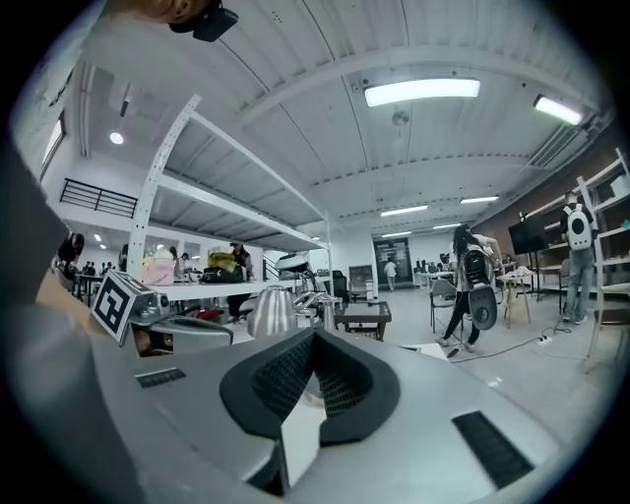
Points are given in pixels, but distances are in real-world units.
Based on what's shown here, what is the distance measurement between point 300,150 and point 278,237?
5.148 feet

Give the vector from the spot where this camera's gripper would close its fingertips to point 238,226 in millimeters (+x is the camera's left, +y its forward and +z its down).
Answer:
(569, 935, -237)

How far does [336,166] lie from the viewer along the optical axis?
7.977ft

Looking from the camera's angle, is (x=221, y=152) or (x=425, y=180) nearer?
(x=221, y=152)

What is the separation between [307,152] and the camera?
2060 millimetres

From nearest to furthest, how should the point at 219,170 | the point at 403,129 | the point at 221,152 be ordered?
1. the point at 221,152
2. the point at 219,170
3. the point at 403,129

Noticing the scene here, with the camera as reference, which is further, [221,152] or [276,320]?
[221,152]

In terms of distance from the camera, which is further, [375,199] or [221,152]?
[375,199]

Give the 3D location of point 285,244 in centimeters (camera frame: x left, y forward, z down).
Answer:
(33.5, 168.8, -7.7)

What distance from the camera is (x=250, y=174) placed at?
1048mm

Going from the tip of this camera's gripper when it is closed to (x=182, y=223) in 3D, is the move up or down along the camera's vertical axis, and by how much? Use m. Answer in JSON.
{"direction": "up", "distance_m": 0.248}

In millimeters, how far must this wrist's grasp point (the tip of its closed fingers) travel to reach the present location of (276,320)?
55

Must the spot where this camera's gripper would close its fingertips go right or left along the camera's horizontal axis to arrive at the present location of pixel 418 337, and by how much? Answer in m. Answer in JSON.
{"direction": "right", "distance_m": 1.552}

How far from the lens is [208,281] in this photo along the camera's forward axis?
2.896 ft

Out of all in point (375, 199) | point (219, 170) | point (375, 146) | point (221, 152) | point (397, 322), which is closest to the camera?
point (221, 152)

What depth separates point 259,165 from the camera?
0.957 metres

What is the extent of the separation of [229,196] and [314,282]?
1.202 meters

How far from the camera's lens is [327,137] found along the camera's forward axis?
178.8cm

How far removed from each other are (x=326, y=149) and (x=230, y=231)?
187.8 centimetres

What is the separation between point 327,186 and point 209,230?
7.940 feet

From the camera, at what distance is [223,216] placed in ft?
2.698

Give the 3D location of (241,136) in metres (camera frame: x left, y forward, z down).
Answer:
(0.945, 1.515, -1.484)

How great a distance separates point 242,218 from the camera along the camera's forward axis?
80.9cm

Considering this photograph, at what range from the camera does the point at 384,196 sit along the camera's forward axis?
11.410ft

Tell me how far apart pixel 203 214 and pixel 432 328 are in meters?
3.227

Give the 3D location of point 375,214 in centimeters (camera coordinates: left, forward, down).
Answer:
(-187.9, 434.4, -115.5)

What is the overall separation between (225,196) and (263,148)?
3.768 ft
